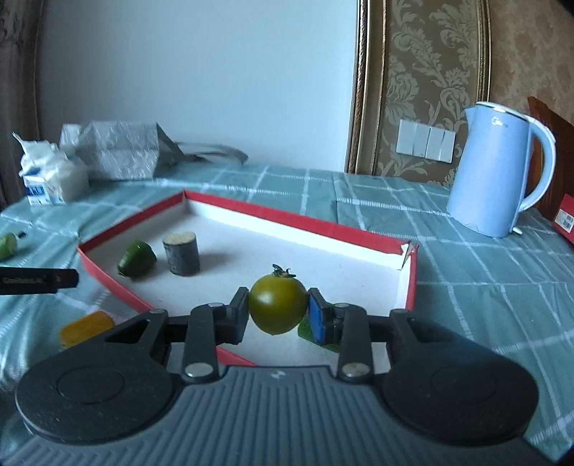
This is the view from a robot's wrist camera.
From the image, the width of the green tomato near (278, 296) is estimated at 3.1 cm.
Between the green chunk near (138, 259) and the yellow chunk near (90, 326), the one more in the foreground is the yellow chunk.
The green chunk near (138, 259) lies at a distance from the dark cylinder near (180, 246) of about 4.8 cm.
